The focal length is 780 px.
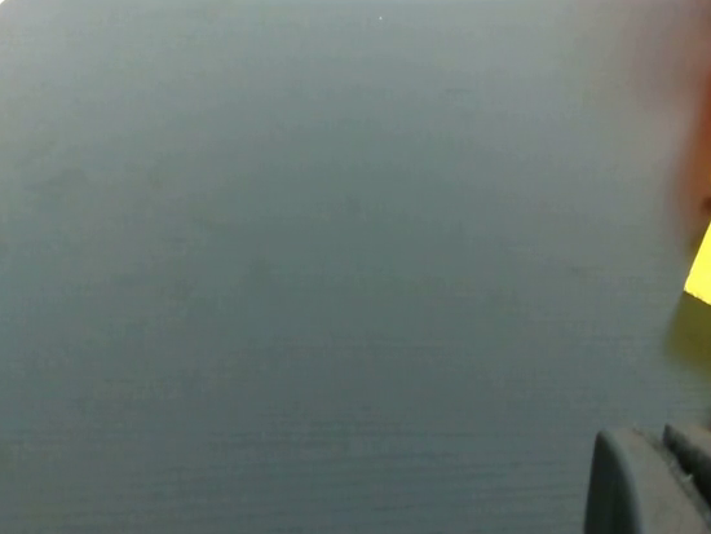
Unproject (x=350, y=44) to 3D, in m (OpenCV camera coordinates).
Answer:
(-0.003, -0.134, 0.476)

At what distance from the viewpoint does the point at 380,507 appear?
0.756 feet

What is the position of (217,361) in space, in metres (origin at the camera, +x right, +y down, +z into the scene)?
(-0.048, 0.033, 0.272)

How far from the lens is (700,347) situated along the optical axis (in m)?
0.28

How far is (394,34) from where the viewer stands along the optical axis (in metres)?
0.49

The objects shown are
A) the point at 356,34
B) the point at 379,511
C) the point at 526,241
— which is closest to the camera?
the point at 379,511

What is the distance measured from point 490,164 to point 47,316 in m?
0.21

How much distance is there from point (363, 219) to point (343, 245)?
2.1cm

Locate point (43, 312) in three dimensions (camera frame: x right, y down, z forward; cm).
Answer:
(-11.5, 1.7, 28.8)

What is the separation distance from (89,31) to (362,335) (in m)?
0.30

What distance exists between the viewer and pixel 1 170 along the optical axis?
359mm

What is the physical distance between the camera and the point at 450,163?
0.38 m

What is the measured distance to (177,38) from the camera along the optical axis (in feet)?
1.55

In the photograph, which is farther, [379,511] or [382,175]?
[382,175]

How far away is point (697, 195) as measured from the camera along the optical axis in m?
0.36

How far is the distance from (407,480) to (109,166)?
213mm

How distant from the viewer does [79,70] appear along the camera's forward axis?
437 millimetres

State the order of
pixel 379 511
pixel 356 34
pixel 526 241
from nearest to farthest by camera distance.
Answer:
pixel 379 511
pixel 526 241
pixel 356 34

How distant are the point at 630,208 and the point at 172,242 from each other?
20.0 cm

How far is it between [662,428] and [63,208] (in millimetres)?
252

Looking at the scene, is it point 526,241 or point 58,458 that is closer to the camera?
point 58,458

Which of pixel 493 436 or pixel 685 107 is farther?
pixel 685 107

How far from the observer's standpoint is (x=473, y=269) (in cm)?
31.5
